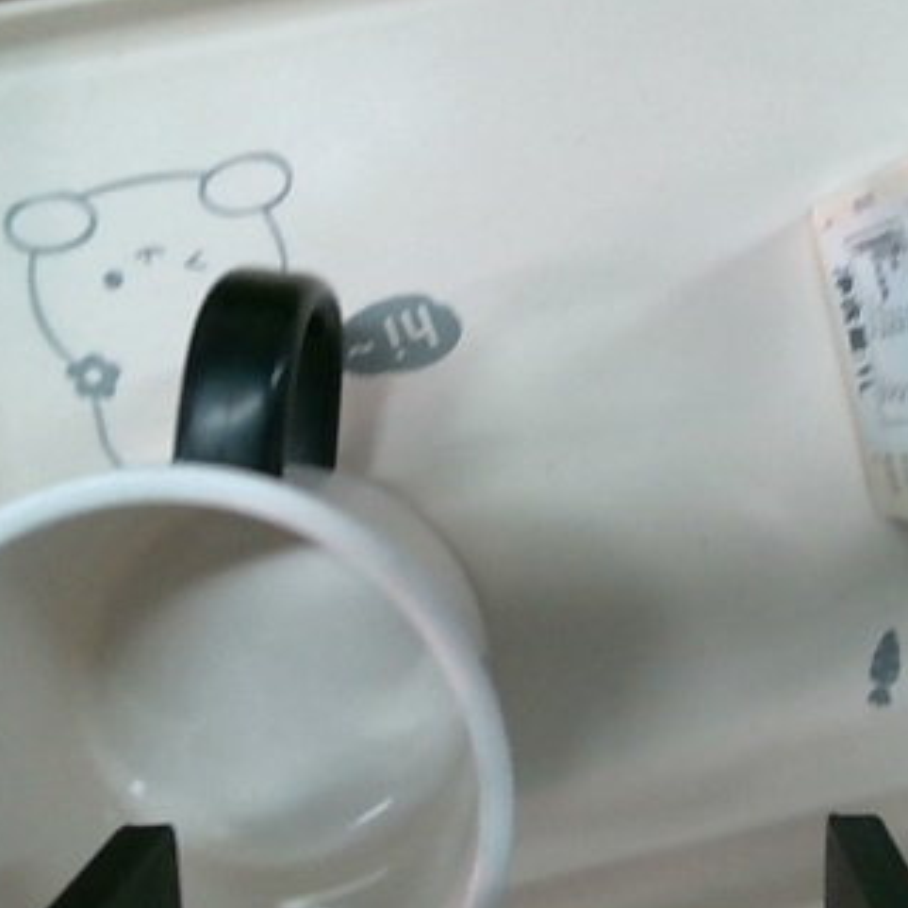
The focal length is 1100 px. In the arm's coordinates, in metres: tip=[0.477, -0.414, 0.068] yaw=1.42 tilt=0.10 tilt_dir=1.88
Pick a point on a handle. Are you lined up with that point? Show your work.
Handle: pixel (264, 360)
Going straight down, the gripper lands at: (508, 845)
Gap right in the image ≈ -0.034 m
Gap up in the image ≈ 0.073 m
Image right, in the arm's axes = (cos(yaw), sin(yaw)) = (cos(1.42), sin(1.42)) = (0.150, 0.989)
Image up, in the arm's axes = (-sin(yaw), cos(yaw)) = (-0.989, 0.150)
Move = gap right × image right + gap up × image up = -0.034 × (0.150, 0.989) + 0.073 × (-0.989, 0.150) = (-0.077, -0.023) m
New position = tip + move = (0.477, -0.414) + (-0.077, -0.023) = (0.400, -0.437) m
Length of the move = √((-0.077)² + (-0.023)²) = 0.080 m
Lined up (within 0.02 m)? 0.080 ≥ 0.02, so no
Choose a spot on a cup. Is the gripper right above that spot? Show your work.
Cup: pixel (224, 646)
Going straight down, the gripper lands at: (508, 845)
Gap right in the image ≈ -0.058 m
Gap up in the image ≈ 0.014 m
Image right, in the arm's axes = (cos(yaw), sin(yaw)) = (cos(1.42), sin(1.42)) = (0.150, 0.989)
Image up, in the arm's axes = (-sin(yaw), cos(yaw)) = (-0.989, 0.150)
Move = gap right × image right + gap up × image up = -0.058 × (0.150, 0.989) + 0.014 × (-0.989, 0.150) = (-0.023, -0.055) m
New position = tip + move = (0.477, -0.414) + (-0.023, -0.055) = (0.454, -0.469) m
Length of the move = √((-0.023)² + (-0.055)²) = 0.060 m
Lined up (within 0.02 m)? 0.060 ≥ 0.02, so no
